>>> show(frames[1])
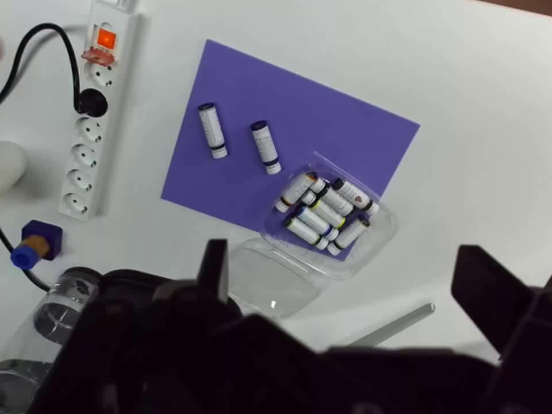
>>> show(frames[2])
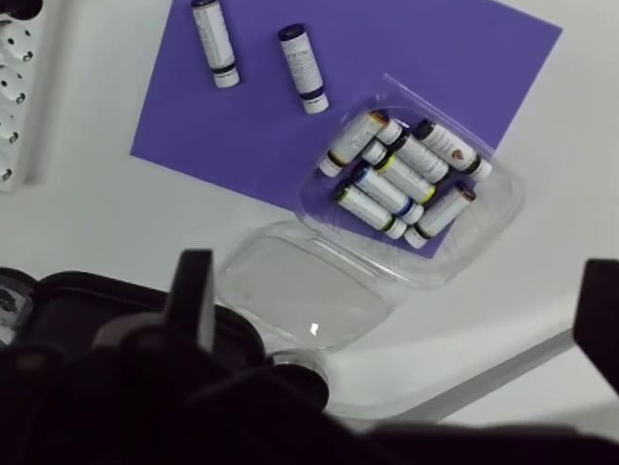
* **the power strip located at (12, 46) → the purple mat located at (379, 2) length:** 32.4 centimeters.
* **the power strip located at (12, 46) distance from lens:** 58.1 centimeters.
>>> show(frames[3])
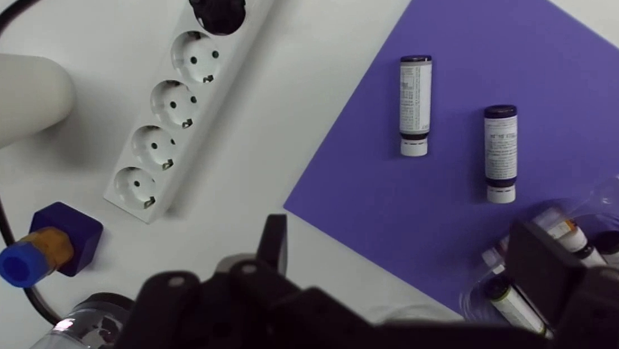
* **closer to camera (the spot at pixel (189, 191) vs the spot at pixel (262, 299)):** The spot at pixel (262, 299).
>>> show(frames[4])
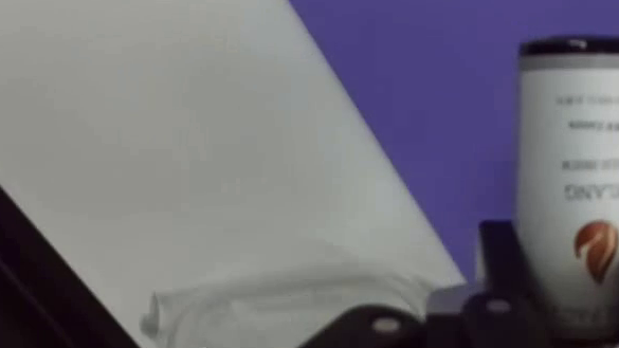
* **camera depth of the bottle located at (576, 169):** 13.9 centimeters.
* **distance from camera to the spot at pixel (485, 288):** 14.0 centimeters.
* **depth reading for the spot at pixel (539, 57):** 14.3 centimeters.
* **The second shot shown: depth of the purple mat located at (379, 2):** 58.1 centimeters.
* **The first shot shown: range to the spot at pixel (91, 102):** 55.9 centimeters.
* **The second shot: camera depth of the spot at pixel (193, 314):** 12.7 centimeters.
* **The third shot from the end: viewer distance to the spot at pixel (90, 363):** 11.6 centimeters.
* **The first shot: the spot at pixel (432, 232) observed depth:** 70.4 centimeters.
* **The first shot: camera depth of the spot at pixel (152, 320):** 11.1 centimeters.
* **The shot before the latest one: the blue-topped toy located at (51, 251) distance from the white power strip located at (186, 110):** 18.1 centimeters.
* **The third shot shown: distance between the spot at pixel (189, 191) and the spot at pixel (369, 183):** 17.1 centimeters.
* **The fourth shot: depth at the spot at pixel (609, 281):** 14.3 centimeters.
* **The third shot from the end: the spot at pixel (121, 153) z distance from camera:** 66.2 centimeters.
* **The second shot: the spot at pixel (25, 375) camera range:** 10.2 centimeters.
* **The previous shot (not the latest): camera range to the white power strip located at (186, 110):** 34.9 centimeters.
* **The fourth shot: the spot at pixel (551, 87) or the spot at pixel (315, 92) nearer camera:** The spot at pixel (551, 87).
